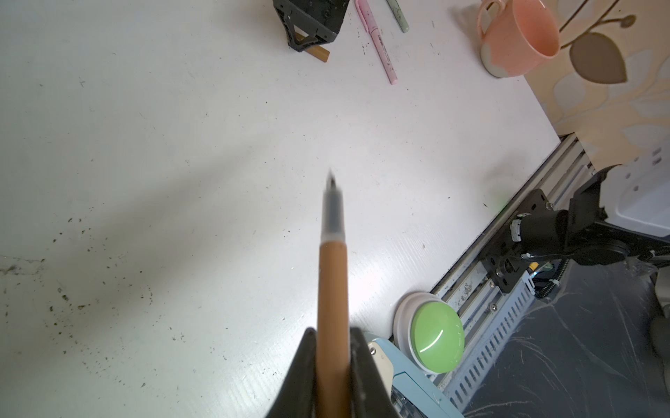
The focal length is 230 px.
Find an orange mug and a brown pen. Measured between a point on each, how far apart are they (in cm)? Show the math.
Orange mug: pixel (520, 39), depth ≈ 36.6 cm
Brown pen: pixel (333, 399), depth ≈ 6.6 cm
Offset across the image ≈ 41.8 cm
Depth offset = 36.6 - 6.6 = 30.0 cm
Straight-line distance = √(offset across the image² + depth offset²) = √(41.8² + 30.0²) = 51.5 cm
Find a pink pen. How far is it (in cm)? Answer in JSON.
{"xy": [380, 45], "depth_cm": 34.8}
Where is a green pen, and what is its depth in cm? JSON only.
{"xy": [403, 22], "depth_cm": 37.4}
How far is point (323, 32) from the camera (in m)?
0.225
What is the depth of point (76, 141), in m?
0.213
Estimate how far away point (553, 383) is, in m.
0.357
